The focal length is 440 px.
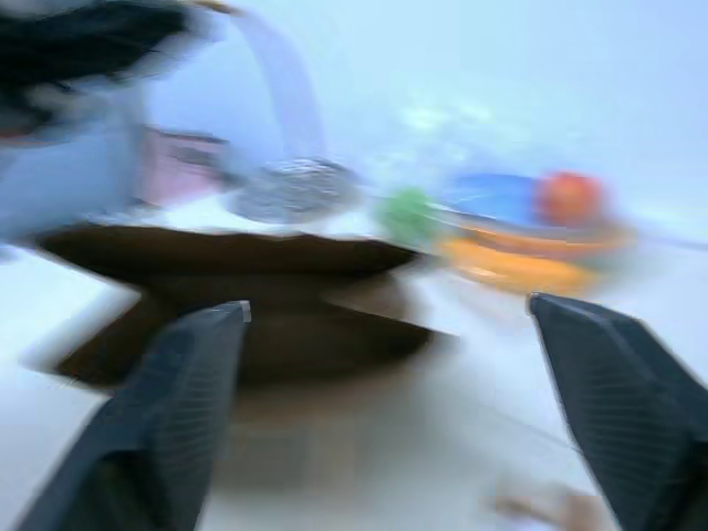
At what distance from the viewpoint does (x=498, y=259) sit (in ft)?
1.497

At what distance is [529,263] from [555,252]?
0.032 m

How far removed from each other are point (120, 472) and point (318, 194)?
66.7 cm

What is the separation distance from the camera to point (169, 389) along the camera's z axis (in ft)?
0.207

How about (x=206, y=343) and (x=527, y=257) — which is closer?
(x=206, y=343)

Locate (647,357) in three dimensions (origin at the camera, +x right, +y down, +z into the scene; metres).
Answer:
(0.047, 0.015, 0.068)

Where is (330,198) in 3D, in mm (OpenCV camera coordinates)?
(-30, -107, 698)

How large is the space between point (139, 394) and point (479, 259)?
438 millimetres

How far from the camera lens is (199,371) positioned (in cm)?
7.1

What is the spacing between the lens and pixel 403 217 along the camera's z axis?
0.567m

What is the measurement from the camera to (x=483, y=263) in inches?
18.13

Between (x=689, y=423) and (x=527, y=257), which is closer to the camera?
(x=689, y=423)

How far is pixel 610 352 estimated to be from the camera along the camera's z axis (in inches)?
2.82

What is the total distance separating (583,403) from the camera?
8.0 cm

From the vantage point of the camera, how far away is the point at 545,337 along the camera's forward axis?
0.096 m

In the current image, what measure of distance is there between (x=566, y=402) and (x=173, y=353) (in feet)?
0.249

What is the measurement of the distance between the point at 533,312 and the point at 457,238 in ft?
1.353

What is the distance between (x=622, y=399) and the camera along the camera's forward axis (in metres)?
0.068

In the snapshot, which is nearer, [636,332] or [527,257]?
[636,332]

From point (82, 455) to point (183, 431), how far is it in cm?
1.3

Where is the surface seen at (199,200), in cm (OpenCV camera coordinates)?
(-25.2, -10.9, 73.4)
